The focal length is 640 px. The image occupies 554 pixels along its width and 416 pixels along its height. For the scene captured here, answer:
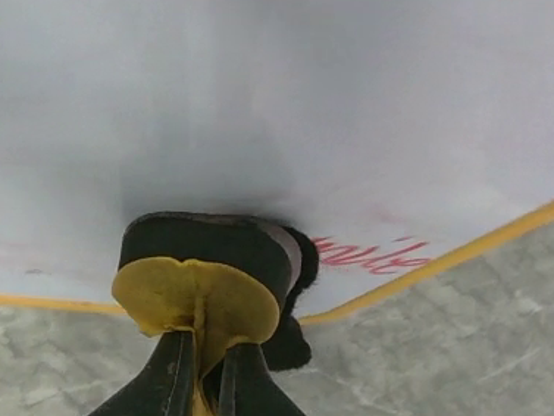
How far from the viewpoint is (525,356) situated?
10.36 inches

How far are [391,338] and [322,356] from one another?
27 mm

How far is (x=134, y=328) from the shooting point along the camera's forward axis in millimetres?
199

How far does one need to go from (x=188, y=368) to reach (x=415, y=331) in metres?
0.148

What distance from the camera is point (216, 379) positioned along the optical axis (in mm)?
101

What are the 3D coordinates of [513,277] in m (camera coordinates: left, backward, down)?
(-0.088, -0.242, 0.026)

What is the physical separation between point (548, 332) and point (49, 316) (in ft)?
0.639

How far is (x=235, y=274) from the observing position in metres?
0.120

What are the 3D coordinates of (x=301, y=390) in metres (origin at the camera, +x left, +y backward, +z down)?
(-0.009, -0.232, 0.067)

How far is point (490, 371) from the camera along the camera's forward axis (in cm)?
26.0

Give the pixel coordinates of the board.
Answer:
(46, 84)

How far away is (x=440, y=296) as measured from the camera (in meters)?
0.234

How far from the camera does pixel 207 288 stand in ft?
0.403

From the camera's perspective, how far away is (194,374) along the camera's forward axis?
0.107 m

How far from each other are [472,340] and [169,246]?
6.52 inches
